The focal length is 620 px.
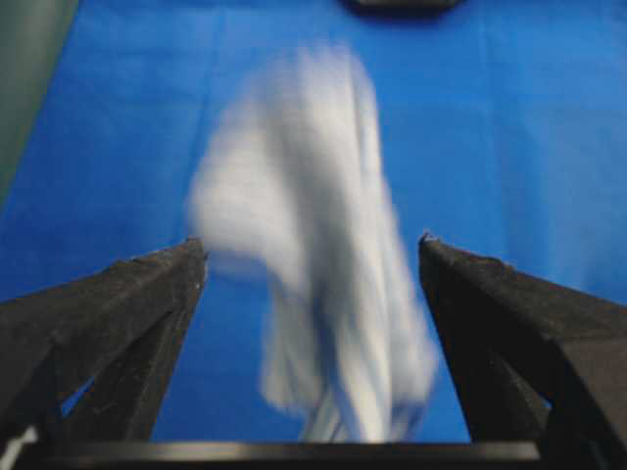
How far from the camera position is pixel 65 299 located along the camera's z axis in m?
0.112

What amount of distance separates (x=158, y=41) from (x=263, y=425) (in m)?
0.434

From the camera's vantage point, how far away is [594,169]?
536 mm

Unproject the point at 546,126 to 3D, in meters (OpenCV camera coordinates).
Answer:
(0.222, -0.094, 0.567)

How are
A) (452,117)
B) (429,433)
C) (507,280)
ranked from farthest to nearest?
(452,117), (429,433), (507,280)

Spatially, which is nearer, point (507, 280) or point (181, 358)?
point (507, 280)

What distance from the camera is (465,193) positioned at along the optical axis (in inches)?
20.89

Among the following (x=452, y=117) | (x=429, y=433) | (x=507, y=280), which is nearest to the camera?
(x=507, y=280)

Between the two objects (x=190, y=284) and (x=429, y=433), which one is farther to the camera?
(x=429, y=433)

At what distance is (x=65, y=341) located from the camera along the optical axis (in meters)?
0.094

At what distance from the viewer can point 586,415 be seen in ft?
0.286

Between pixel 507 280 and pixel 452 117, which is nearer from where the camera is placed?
pixel 507 280

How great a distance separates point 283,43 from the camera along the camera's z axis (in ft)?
2.137

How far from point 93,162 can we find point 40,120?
87 mm

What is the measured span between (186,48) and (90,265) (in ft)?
0.889

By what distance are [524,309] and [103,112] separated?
57.7 cm

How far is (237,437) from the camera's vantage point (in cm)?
42.5

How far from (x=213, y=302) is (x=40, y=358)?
1.314 ft

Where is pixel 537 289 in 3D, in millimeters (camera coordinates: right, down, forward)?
(44, 11, 116)

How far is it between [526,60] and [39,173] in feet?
1.580

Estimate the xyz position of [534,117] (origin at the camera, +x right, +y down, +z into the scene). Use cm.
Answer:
(21.4, -10.5, 57.4)

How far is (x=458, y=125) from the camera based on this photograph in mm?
574

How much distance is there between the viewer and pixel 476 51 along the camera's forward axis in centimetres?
62.8
